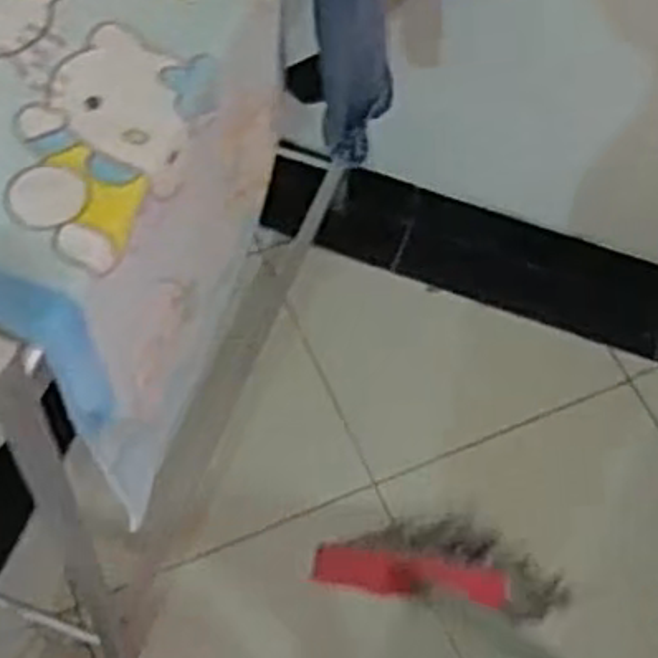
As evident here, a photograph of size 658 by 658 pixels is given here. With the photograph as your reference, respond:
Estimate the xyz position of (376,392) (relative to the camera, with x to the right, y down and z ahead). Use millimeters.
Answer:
(65, 86, 1446)

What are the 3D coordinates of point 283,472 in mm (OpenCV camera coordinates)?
(-58, 182, 1358)

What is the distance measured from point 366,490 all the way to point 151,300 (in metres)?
0.650

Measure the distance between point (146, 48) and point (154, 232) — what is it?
0.135 meters

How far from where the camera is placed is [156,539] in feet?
4.056

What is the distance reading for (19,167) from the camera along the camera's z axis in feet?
2.287

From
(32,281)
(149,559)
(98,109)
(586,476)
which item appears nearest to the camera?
(32,281)

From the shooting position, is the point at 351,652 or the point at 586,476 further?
the point at 586,476

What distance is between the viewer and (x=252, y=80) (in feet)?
2.847

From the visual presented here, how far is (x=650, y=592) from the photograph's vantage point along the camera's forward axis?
1351 mm

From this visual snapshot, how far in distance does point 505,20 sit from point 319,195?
1.137 feet

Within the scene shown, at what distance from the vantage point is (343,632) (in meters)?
1.250

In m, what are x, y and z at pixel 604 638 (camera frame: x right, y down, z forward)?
(0.343, 0.385, 1.327)

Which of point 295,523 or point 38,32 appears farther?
point 295,523

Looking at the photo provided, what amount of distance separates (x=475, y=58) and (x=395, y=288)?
0.347 metres

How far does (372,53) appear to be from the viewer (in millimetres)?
1000

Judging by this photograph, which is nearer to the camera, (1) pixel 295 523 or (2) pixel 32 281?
(2) pixel 32 281

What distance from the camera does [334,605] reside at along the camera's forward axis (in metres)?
1.261

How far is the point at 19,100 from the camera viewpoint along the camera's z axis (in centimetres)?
71.6

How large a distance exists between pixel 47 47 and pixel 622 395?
3.261ft

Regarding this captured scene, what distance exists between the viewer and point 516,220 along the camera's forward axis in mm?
1475

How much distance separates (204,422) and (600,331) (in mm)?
583

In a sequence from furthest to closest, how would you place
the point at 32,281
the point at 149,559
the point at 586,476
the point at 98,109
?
the point at 586,476, the point at 149,559, the point at 98,109, the point at 32,281
